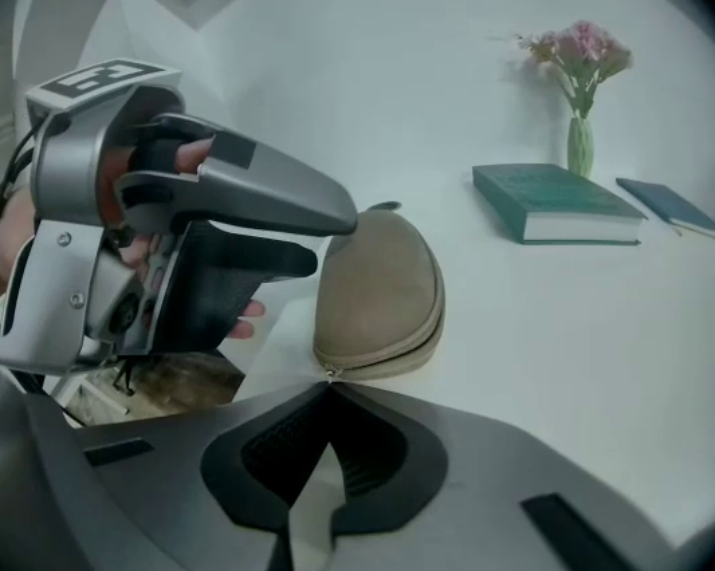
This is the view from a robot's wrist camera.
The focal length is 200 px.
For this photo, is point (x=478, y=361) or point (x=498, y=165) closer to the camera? point (x=478, y=361)
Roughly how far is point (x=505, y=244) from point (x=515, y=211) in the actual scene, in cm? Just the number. 4
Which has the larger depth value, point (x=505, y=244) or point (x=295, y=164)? point (x=505, y=244)
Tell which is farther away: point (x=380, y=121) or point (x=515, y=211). point (x=380, y=121)
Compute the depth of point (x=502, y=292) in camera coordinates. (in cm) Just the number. 15
